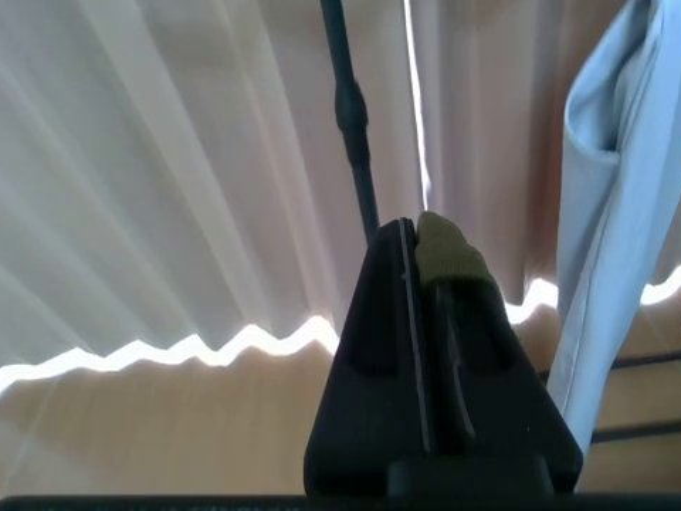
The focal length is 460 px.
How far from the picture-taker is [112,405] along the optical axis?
1273 mm

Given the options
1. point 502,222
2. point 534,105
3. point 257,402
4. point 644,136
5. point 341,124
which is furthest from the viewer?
point 257,402

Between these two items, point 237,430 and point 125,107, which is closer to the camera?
point 125,107

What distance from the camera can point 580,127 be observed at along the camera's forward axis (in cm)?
35.8

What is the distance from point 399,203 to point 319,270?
24.2cm

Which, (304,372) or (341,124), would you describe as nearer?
(341,124)

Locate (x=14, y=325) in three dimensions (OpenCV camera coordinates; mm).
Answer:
(-786, 171, 1184)

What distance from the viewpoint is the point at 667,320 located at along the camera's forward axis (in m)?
1.084

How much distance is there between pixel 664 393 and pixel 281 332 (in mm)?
908

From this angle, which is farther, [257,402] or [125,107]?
[257,402]

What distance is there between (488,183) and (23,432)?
1.327m

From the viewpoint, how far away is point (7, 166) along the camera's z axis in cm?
85.2

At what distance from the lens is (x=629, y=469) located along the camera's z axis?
0.902 meters

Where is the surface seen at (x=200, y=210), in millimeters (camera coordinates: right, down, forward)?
(-269, -87, 924)

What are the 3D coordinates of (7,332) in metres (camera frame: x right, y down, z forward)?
(-0.815, 0.191, 1.204)

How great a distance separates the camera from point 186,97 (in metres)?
0.757

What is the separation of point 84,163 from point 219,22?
0.364 metres

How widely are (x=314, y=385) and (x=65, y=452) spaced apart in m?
0.641

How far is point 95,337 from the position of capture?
3.980 feet

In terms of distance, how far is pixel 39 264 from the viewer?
40.49 inches

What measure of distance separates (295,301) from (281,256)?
150 mm

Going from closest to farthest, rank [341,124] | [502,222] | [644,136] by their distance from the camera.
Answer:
1. [644,136]
2. [341,124]
3. [502,222]

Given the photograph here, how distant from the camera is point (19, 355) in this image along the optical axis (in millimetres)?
1276
